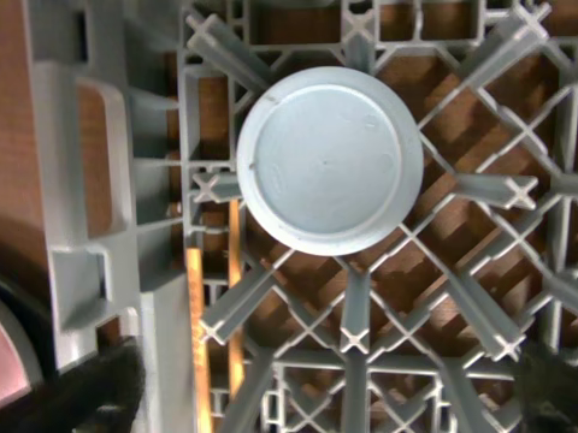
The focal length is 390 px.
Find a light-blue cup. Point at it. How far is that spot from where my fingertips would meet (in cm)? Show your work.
Where the fingertips would meet: pixel (322, 358), depth: about 9.5 cm
Light-blue cup: pixel (329, 159), depth: about 11.4 cm
Forward = object depth - fingertip depth = 11.4 - 9.5 = 1.9 cm
Right of the fingertips: about 0.2 cm
Down from the fingertips: about -5.1 cm
Straight-line distance = sqrt(forward^2 + right^2 + down^2) = sqrt(1.9^2 + 0.2^2 + (-5.1)^2) = 5.4 cm
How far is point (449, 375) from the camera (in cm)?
20.6
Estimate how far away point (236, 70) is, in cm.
16.1
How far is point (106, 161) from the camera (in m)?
0.240
